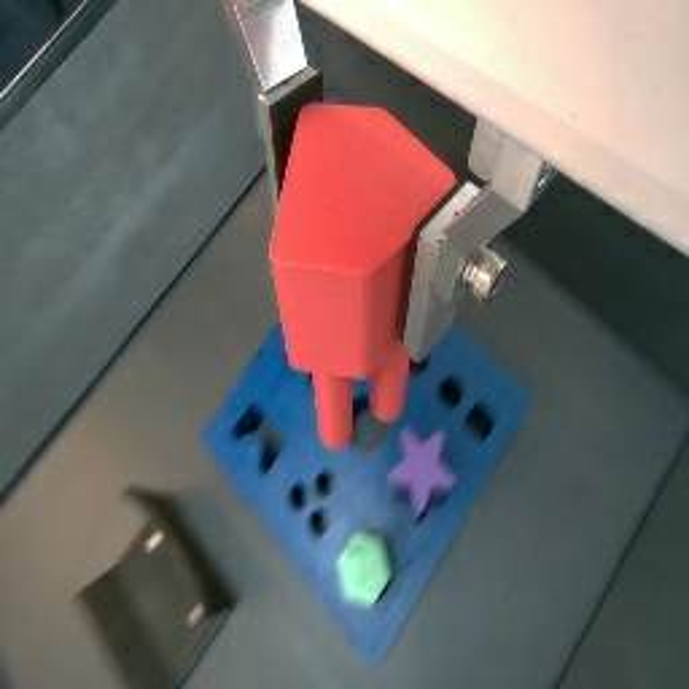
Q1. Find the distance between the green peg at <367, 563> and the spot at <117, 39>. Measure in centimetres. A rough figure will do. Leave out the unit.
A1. 49

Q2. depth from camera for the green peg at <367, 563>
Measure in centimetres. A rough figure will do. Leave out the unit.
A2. 32

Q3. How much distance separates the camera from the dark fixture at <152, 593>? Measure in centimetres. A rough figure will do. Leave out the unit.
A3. 44

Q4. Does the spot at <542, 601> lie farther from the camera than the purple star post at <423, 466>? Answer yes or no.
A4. yes

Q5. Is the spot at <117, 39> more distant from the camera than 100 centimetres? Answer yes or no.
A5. no

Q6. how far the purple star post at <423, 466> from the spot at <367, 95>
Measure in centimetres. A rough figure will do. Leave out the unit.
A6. 38

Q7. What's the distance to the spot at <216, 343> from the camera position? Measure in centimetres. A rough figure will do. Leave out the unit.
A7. 50

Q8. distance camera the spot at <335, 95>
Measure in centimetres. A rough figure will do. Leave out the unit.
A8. 56

